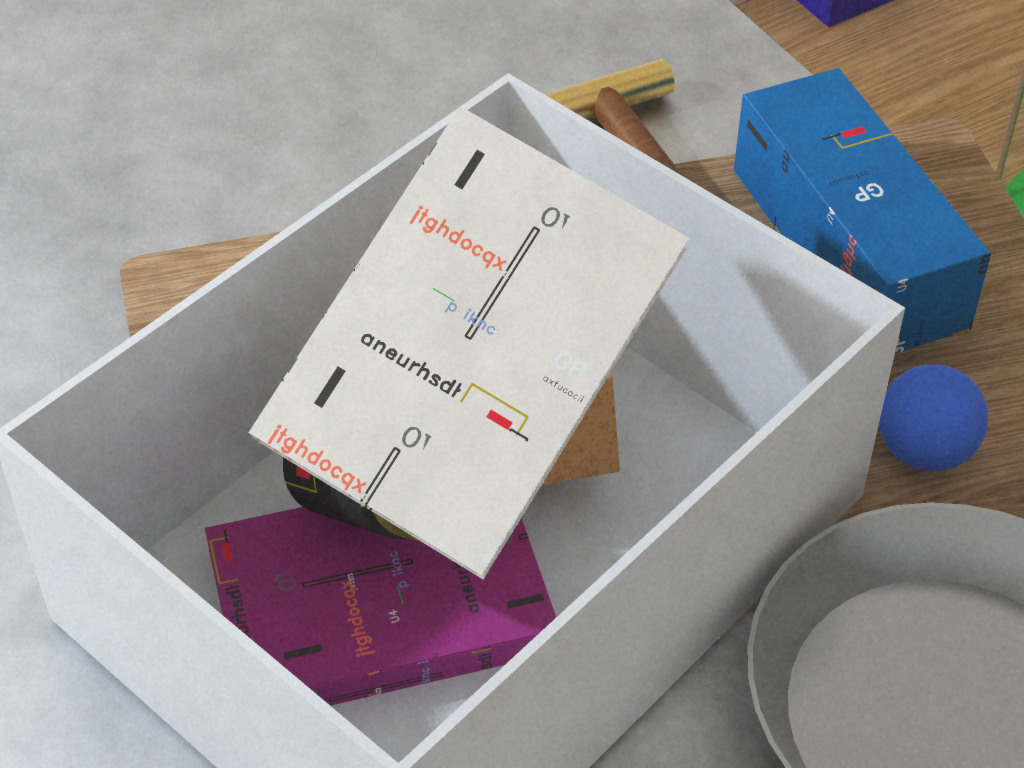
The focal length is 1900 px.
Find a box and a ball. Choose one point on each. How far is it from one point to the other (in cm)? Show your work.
Box: pixel (860, 201), depth: about 125.4 cm
Ball: pixel (933, 417), depth: about 114.9 cm
Difference in the image plane: about 14.3 cm
Depth difference = 125.4 - 114.9 = 10.5 cm
Distance = sqrt(difference in the image plane^2 + depth difference^2) = sqrt(14.3^2 + 10.5^2) = 17.7 cm
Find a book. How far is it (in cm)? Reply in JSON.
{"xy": [372, 603], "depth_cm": 109.8}
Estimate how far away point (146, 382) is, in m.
1.063
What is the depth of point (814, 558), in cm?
111.0
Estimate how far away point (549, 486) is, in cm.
118.4
